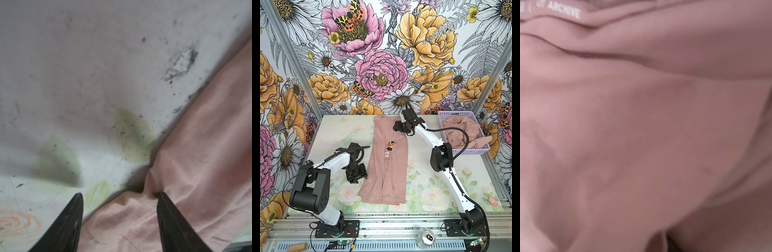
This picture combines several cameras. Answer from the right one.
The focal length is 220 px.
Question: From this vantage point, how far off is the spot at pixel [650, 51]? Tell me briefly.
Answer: It's 4.4in away.

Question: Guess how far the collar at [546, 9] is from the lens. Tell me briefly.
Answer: Roughly 4.7in from the viewpoint.

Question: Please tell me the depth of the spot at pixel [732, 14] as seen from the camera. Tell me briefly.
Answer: Roughly 4.1in.

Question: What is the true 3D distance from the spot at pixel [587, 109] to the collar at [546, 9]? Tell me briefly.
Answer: About 2.6in, straight-line.

